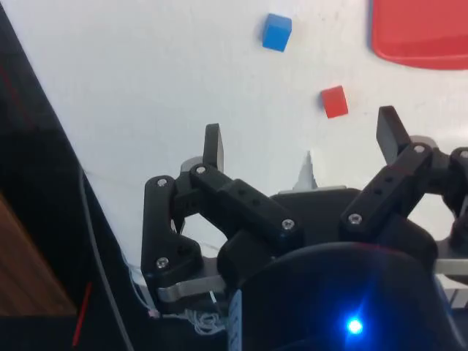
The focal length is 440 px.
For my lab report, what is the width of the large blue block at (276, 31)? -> 3.0 centimeters
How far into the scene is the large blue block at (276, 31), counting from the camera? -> 52.5 centimeters
